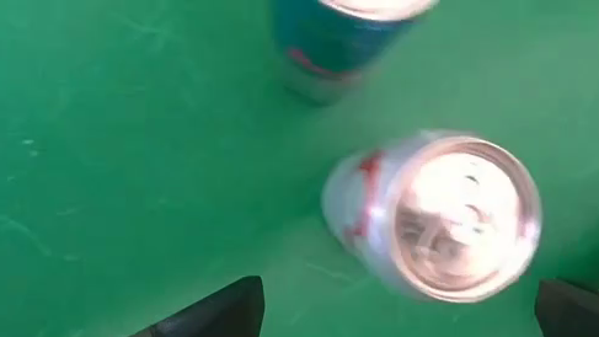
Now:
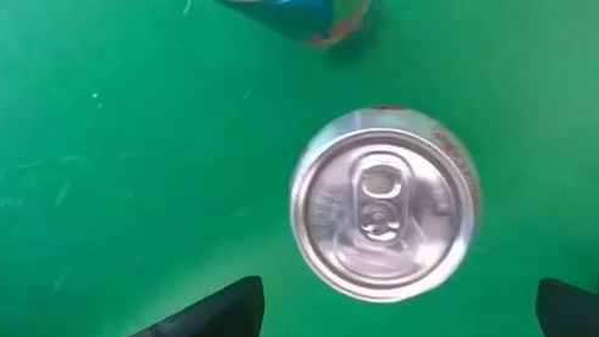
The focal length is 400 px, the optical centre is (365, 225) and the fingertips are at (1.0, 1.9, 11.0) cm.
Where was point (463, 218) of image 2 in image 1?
[530, 218]
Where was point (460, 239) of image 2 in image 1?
[528, 238]
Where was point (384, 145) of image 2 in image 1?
[462, 154]
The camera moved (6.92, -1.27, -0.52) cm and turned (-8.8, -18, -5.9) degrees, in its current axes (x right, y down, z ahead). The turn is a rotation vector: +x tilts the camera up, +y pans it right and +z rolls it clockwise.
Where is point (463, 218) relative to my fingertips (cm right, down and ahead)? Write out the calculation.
Match in image 1: (530, 218)
Lens distortion: small
With the camera's turn undone = (530, 218) rotated by (8.8, 18, 5.9) degrees = (713, 176)
Shift in x = 713 - 463 = 250 px
Pixels from centre = 713 - 365 = 348 px
Depth = (focal length × move right - pixels from centre × move ahead) / shift = (400 × 6.92 - 348 × (-0.52)) / 250 = (2768 - (-180.96)) / 250 = 2948.96 / 250 = 11.8 cm
Right of the camera = (x - centre x) × depth / focal length = (463 - 365) × 11.8 / 400 = 2.9 cm
Down from the camera = (y - centre y) × depth / focal length = (218 - 225) × 11.8 / 400 = -0.2 cm
From the fingertips = (right, down, depth) - fingertips = (2.9, -0.2, 11.8) - (1.0, 1.9, 11.0) = (1.9, -2.1, 0.8) cm
Would closing now pinch that exact spot? no
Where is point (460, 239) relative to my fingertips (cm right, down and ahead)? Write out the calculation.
Match in image 1: (528, 238)
Lens distortion: small
With the camera's turn undone = (528, 238) rotated by (8.8, 18, 5.9) degrees = (704, 200)
Shift in x = 704 - 460 = 244 px
Pixels from centre = 704 - 365 = 339 px
Depth = (focal length × move right - pixels from centre × move ahead) / shift = (400 × 6.92 - 339 × (-0.52)) / 244 = (2768 - (-176.28)) / 244 = 2944.28 / 244 = 12.1 cm
Right of the camera = (x - centre x) × depth / focal length = (460 - 365) × 12.1 / 400 = 2.9 cm
Down from the camera = (y - centre y) × depth / focal length = (239 - 225) × 12.1 / 400 = 0.4 cm
From the fingertips = (right, down, depth) - fingertips = (2.9, 0.4, 12.1) - (1.0, 1.9, 11.0) = (1.9, -1.5, 1.1) cm
Would closing now pinch that exact spot? no
